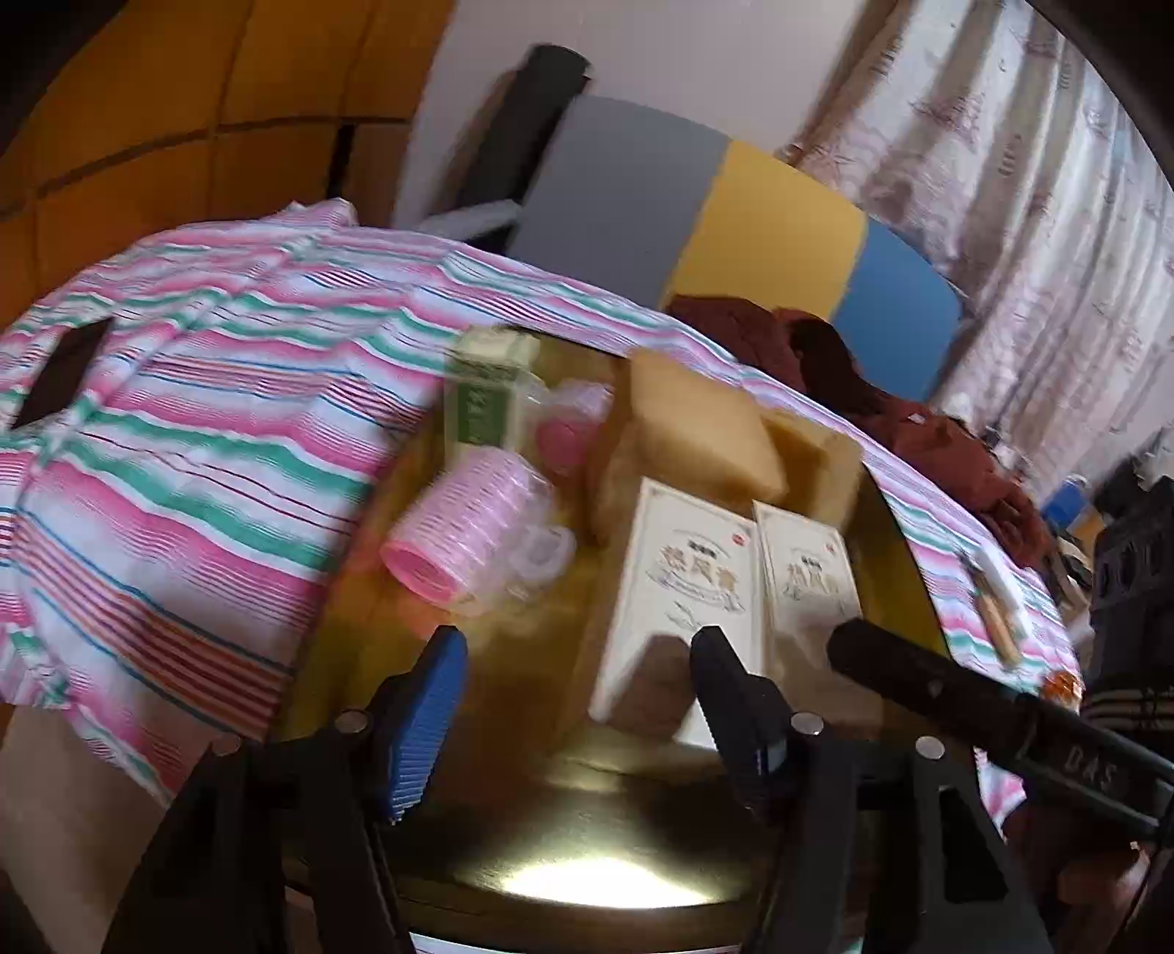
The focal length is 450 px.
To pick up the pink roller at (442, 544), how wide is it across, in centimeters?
3.5 cm
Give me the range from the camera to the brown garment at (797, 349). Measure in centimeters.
69.2 cm
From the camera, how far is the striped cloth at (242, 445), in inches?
7.2 in
